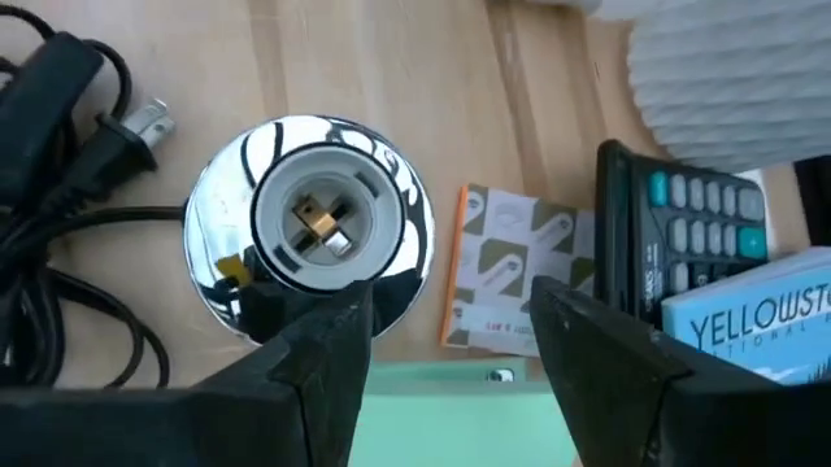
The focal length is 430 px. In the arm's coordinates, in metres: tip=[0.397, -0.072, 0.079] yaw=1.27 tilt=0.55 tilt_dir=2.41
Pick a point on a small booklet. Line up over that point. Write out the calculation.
Small booklet: at (500, 280)
Going straight down, the gripper lands at: (397, 302)
Gap right in the image ≈ 0.050 m
Gap up in the image ≈ 0.009 m
Image right, in the arm's axes = (cos(yaw), sin(yaw)) = (cos(1.27), sin(1.27)) = (0.296, 0.955)
Image up, in the arm's axes = (-sin(yaw), cos(yaw)) = (-0.955, 0.296)
Move = gap right * image right + gap up * image up = 0.050 * (0.296, 0.955) + 0.009 * (-0.955, 0.296) = (0.006, 0.050) m
New position = tip + move = (0.397, -0.072) + (0.006, 0.050) = (0.403, -0.022) m
Length of the move = sqrt(0.006^2 + 0.050^2) = 0.050 m
Lined up before moving (within 0.02 m)? 0.050 >= 0.02, so no
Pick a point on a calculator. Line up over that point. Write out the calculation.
Calculator: at (696, 227)
Going straight down, the gripper lands at: (397, 302)
Gap right in the image ≈ 0.146 m
Gap up in the image ≈ 0.036 m
Image right, in the arm's axes = (cos(yaw), sin(yaw)) = (cos(1.27), sin(1.27)) = (0.296, 0.955)
Image up, in the arm's axes = (-sin(yaw), cos(yaw)) = (-0.955, 0.296)
Move = gap right * image right + gap up * image up = 0.146 * (0.296, 0.955) + 0.036 * (-0.955, 0.296) = (0.009, 0.150) m
New position = tip + move = (0.397, -0.072) + (0.009, 0.150) = (0.406, 0.078) m
Length of the move = sqrt(0.009^2 + 0.150^2) = 0.150 m
Lined up before moving (within 0.02 m)? 0.150 >= 0.02, so no
